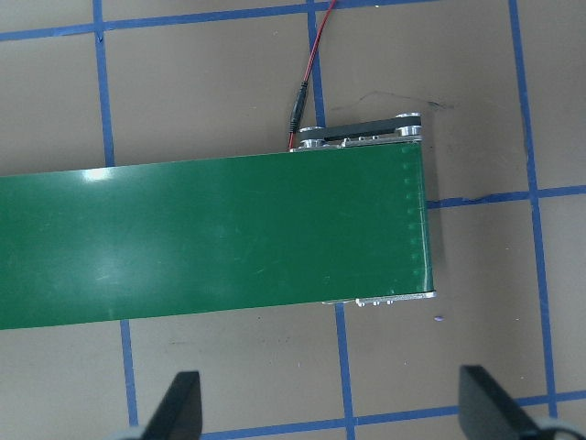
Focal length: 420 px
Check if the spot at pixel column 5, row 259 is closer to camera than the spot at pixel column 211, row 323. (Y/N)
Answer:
Y
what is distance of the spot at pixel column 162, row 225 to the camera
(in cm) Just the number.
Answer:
41.7
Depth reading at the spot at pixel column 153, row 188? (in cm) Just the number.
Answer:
41.7
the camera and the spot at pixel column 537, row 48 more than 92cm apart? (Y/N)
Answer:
N
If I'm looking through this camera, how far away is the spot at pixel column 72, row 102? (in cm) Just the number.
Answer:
47.9
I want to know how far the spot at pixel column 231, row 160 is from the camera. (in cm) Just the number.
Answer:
41.8
